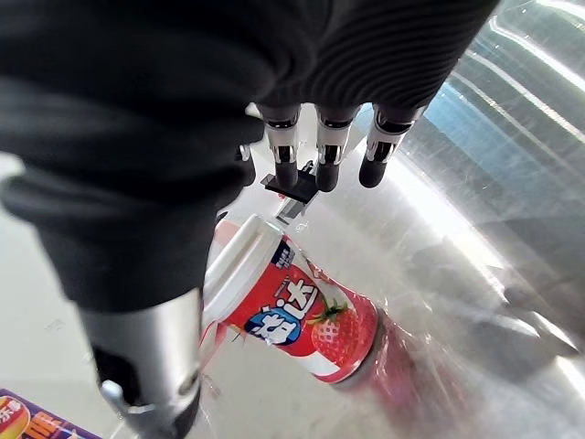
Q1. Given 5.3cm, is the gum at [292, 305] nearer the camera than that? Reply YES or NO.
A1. NO

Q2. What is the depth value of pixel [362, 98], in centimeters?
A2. Roughly 8.4cm from the viewpoint.

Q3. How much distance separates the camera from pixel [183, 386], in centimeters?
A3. Approximately 7.4cm.

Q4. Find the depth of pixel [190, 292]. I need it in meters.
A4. The depth is 0.071m.

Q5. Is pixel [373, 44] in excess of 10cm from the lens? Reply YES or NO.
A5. NO

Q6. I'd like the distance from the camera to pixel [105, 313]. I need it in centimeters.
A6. Depth: 6.5cm.

